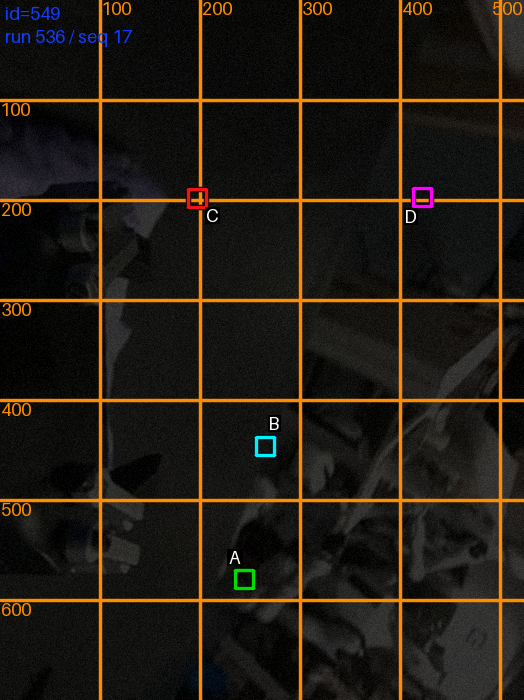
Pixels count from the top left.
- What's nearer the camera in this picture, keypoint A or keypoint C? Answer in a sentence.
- From the camera's viewpoint, the closer of keypoint A and keypoint C is keypoint C.
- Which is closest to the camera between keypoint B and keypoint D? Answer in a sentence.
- Of the two, keypoint B and keypoint D, the one nearest the camera is keypoint B.
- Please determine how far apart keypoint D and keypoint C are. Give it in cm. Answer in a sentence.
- The real-world distance between keypoint D and keypoint C is approximately 286.7cm.
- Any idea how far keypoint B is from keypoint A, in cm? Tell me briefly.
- distance from keypoint B to keypoint A is roughly 173.1cm
